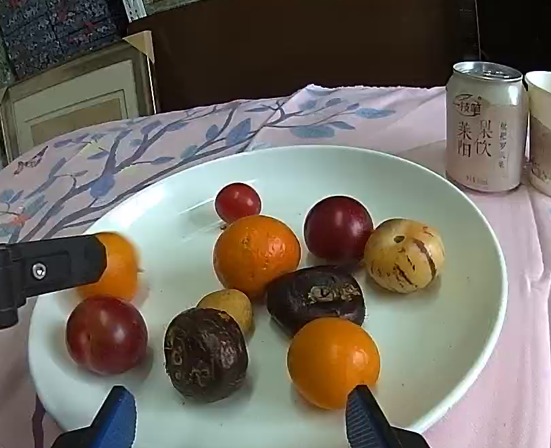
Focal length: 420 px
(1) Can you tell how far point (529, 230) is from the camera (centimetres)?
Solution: 24.2
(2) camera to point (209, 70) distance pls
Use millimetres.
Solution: 1086
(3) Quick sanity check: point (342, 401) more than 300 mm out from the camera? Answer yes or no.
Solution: no
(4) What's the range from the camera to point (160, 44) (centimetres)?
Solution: 107.5
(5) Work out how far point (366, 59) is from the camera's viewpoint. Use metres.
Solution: 0.982
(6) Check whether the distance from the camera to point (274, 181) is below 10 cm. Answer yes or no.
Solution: no
